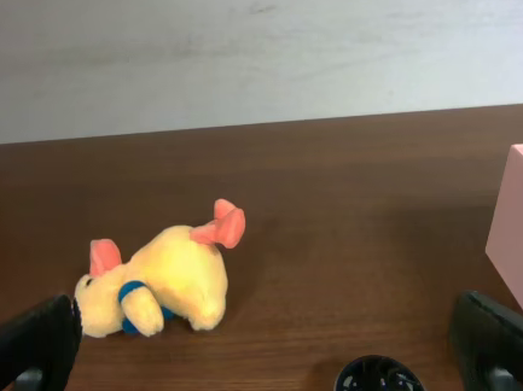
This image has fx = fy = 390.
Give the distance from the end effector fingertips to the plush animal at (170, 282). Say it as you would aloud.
two hundred five millimetres
